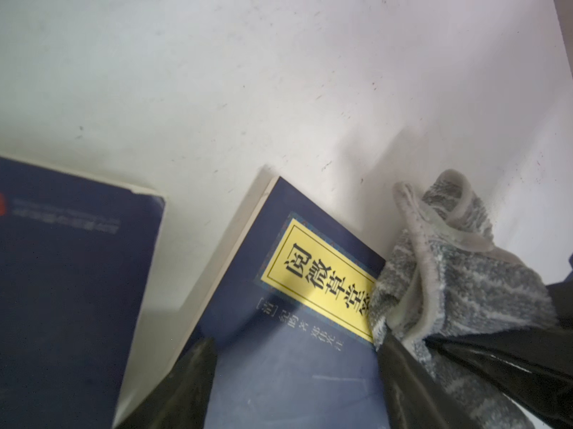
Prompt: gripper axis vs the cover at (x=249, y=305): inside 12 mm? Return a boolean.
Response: false

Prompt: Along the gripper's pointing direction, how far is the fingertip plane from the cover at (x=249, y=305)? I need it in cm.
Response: about 2.0 cm

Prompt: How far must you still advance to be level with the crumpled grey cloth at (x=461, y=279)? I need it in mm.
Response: about 37 mm

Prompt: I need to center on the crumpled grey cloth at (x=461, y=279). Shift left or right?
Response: right

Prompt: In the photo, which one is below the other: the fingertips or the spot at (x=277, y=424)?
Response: the spot at (x=277, y=424)

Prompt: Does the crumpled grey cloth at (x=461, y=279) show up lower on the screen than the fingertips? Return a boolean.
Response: false

